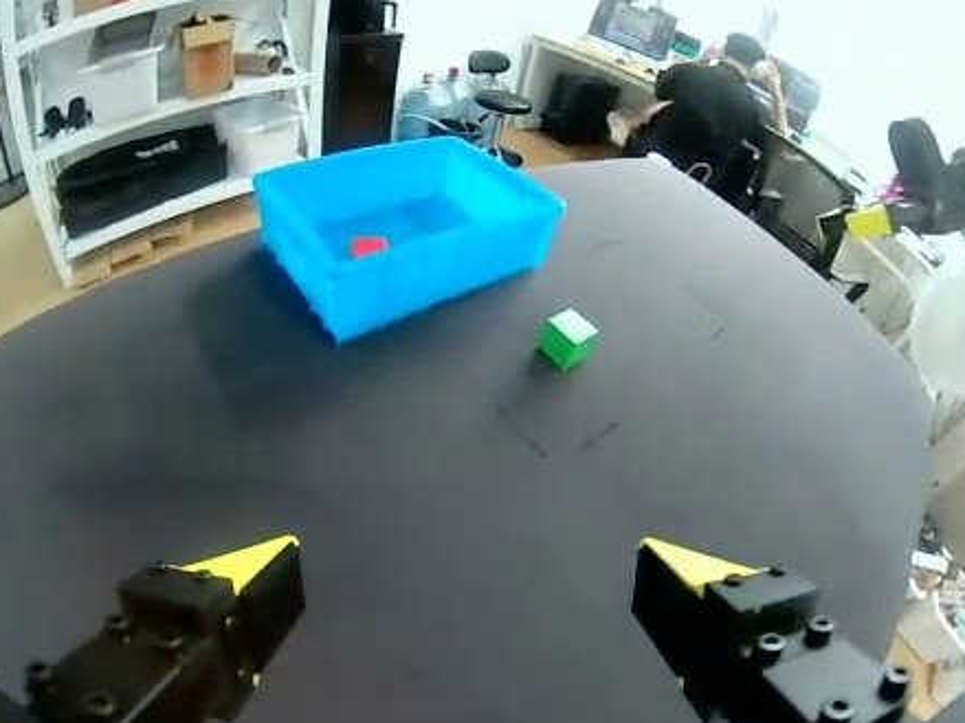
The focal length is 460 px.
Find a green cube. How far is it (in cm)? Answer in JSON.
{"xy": [570, 339], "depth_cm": 33.2}
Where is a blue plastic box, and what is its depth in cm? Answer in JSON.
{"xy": [418, 190], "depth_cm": 46.8}
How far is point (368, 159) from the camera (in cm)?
40.2
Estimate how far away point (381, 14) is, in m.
1.503
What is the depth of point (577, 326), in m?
0.342
